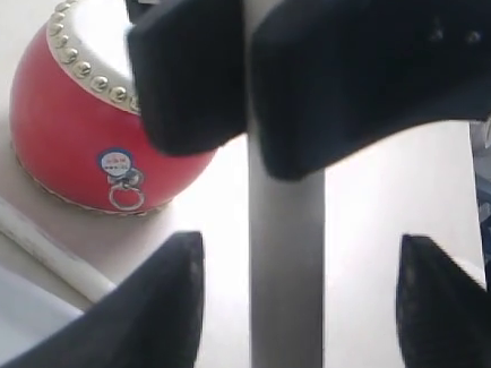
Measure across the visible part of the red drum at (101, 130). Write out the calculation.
Actual span ≈ 12.7 cm
Endpoints: (39, 28), (150, 210)
Apparent span = √((150 - 39)² + (210 - 28)²) = 213 px
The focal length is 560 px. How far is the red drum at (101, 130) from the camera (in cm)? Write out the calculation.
Depth = focal length · actual span / apparent span = 560 · 12.7 / 213 = 33.4 cm
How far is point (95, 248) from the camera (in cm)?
34.4
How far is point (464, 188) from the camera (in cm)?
67.9
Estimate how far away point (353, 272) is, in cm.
45.4
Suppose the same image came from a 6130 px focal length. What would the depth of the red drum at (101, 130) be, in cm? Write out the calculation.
Depth = focal length · actual span / apparent span = 6130 · 12.7 / 213 = 365.5 cm
